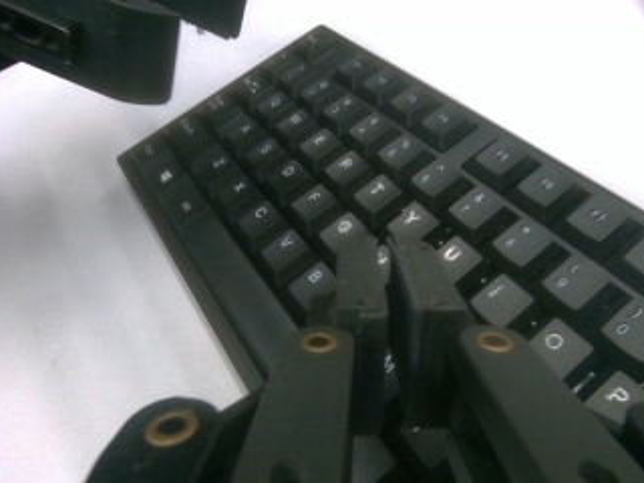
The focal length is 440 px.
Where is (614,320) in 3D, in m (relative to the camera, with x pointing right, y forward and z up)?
(0.077, 0.111, -0.021)

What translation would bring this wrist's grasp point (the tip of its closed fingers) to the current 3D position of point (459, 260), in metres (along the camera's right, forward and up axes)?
(0.028, 0.021, 0.001)

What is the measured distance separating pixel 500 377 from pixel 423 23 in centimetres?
23.8

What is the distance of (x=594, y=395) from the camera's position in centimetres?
10.3

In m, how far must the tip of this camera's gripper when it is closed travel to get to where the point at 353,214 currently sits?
0.052

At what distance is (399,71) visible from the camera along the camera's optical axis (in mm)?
194

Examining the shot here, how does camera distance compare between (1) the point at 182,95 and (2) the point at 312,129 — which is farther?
(1) the point at 182,95

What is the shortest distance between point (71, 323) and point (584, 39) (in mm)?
269

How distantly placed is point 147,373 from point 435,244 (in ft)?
0.372

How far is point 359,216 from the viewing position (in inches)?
6.22

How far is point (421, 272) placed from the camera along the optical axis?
86mm

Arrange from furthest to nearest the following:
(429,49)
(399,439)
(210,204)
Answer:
(429,49)
(210,204)
(399,439)

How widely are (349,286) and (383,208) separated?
0.073 metres

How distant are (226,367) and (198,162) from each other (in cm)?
8.9

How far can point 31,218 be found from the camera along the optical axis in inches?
9.03

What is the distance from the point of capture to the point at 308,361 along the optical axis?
0.065m

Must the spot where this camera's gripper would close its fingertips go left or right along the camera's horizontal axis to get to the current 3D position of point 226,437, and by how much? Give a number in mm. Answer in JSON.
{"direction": "left", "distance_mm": 27}

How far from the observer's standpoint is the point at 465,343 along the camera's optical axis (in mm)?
68

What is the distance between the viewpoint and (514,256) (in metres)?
0.129

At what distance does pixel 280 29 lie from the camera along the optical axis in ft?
0.915

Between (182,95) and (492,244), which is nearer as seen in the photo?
(492,244)

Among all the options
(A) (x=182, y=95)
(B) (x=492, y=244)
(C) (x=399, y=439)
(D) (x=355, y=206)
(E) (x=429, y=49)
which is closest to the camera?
(C) (x=399, y=439)

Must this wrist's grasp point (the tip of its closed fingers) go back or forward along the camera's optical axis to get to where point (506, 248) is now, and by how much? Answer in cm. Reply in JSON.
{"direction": "forward", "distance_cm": 1.9}

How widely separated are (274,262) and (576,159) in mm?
126

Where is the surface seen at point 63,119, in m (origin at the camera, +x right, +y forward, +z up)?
(-0.159, 0.276, 0.075)

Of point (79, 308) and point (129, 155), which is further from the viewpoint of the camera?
point (129, 155)

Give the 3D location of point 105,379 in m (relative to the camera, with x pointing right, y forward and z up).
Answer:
(-0.080, 0.166, -0.051)
